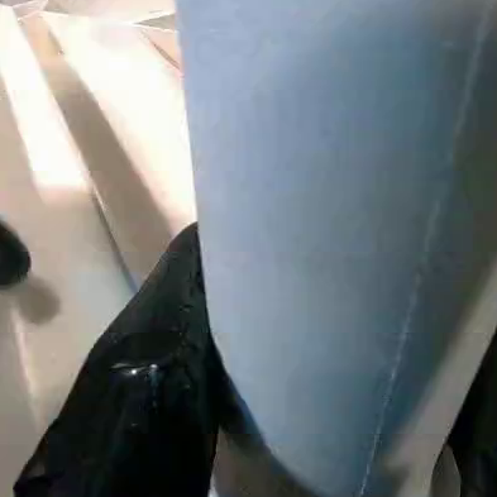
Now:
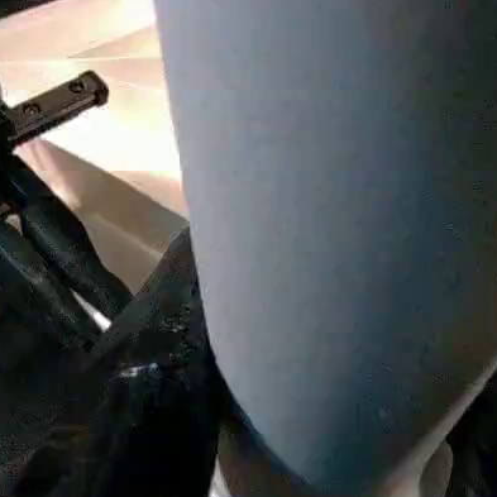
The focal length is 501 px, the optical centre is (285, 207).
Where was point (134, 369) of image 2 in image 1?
on the gripper
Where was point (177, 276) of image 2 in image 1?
on the gripper
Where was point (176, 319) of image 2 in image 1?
on the gripper
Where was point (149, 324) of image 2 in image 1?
on the gripper
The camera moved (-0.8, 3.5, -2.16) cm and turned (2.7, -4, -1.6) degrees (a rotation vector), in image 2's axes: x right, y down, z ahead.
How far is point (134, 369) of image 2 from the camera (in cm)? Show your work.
In image 1: it moves with the camera, so can't triangulate
Estimated depth ≈ 6.8 cm
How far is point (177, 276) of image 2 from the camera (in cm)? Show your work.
In image 1: it moves with the camera, so can't triangulate
Estimated depth ≈ 8.3 cm
